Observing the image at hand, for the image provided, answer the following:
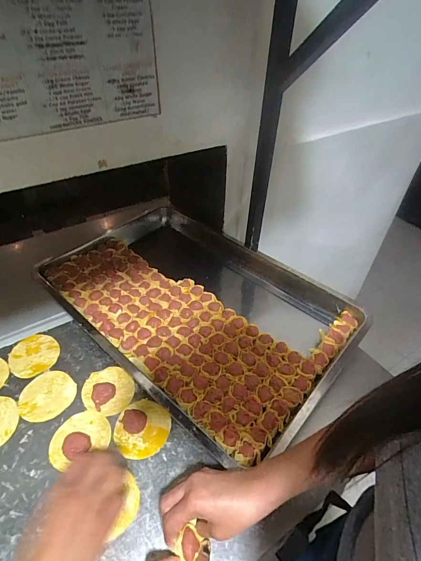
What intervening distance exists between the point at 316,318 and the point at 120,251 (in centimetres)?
45.7

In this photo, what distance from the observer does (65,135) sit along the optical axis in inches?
19.03

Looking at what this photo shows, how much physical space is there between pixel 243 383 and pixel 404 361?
1350 mm

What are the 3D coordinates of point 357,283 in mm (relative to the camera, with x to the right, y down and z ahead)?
(636, 13, 1404)

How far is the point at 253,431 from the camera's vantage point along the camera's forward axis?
17.95 inches

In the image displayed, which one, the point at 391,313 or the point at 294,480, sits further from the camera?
the point at 391,313

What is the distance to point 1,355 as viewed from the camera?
0.58 metres

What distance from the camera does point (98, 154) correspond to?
0.53 m

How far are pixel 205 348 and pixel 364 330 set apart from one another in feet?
0.93

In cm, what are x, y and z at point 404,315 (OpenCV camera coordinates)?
(118.6, 21.4, 198.0)

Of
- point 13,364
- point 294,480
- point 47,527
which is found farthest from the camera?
point 13,364

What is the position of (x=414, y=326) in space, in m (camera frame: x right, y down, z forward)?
(1.241, 0.278, 1.975)

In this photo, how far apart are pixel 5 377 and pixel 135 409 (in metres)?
0.23

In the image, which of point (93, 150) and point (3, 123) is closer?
point (3, 123)

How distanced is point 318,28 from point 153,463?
2.034 ft

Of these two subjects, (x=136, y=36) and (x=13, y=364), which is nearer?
(x=136, y=36)

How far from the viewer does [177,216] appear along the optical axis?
0.88 metres

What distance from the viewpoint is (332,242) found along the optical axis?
115.9 centimetres

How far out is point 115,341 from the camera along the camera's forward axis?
1.847 ft

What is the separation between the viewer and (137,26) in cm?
45.4

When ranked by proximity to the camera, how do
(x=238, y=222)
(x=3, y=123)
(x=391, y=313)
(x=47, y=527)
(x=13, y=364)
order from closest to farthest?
(x=47, y=527) → (x=3, y=123) → (x=13, y=364) → (x=238, y=222) → (x=391, y=313)

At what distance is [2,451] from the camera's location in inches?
18.12

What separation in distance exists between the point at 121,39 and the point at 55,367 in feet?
1.71
